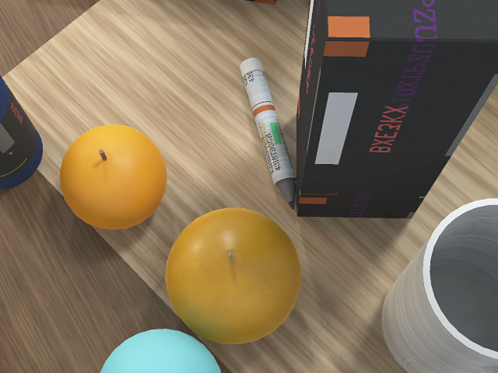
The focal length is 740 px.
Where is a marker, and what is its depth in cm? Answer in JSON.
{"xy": [269, 128], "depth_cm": 46.0}
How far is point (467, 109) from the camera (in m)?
0.314
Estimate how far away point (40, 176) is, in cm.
46.6
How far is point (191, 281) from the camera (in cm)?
37.8
